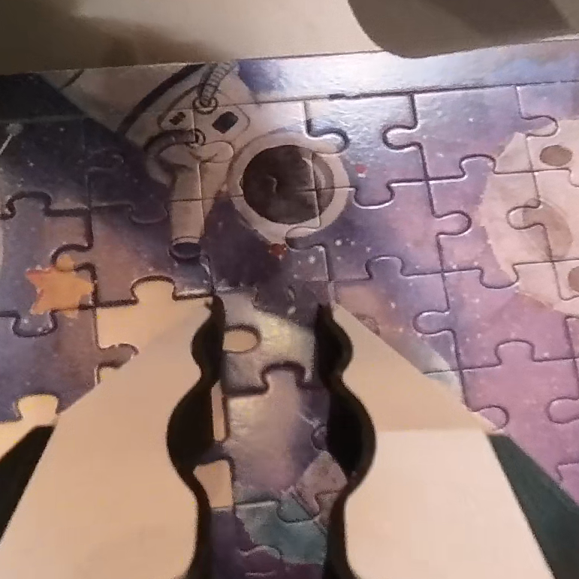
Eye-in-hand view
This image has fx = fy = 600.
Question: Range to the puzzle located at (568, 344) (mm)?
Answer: 163 millimeters.

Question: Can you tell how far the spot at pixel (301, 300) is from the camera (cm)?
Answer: 16.1 centimeters.

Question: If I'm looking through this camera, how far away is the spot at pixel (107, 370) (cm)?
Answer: 15.2 centimeters.

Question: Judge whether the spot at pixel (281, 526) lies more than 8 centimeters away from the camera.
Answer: Yes.

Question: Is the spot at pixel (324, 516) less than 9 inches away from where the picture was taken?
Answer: Yes.

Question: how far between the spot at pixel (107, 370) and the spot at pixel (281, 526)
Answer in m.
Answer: 0.059 meters.

